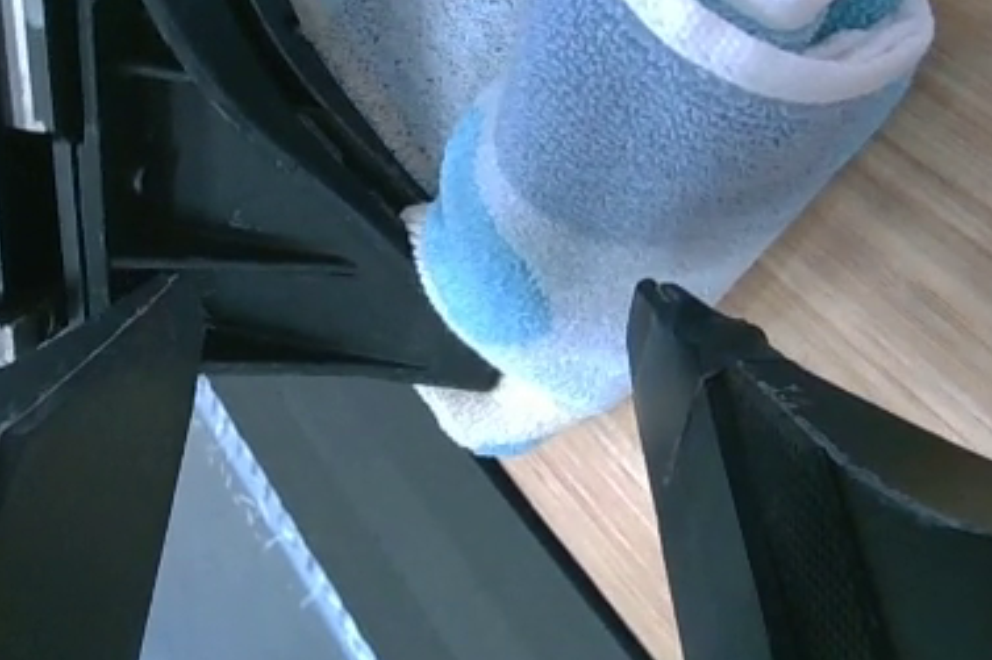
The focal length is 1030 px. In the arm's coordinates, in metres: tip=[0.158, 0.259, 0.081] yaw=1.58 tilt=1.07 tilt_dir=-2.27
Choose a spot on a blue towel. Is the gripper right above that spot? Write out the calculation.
Blue towel: at (611, 17)
Going straight down, the gripper lands at: (564, 265)
Offset right in the image ≈ 0.017 m
Offset up in the image ≈ 0.042 m
Image right, in the arm's axes = (cos(yaw), sin(yaw)) = (cos(1.58), sin(1.58)) = (-0.009, 1.000)
Image up, in the arm's axes = (-sin(yaw), cos(yaw)) = (-1.000, -0.009)
Move = offset right × image right + offset up × image up = 0.017 × (-0.009, 1.000) + 0.042 × (-1.000, -0.009) = (-0.042, 0.017) m
Target = tip + move = (0.158, 0.259) + (-0.042, 0.017) = (0.116, 0.276) m
Distance to move = √((-0.042)² + 0.017²) = 0.045 m
Lined up (within 0.02 m)? 0.045 ≥ 0.02, so no
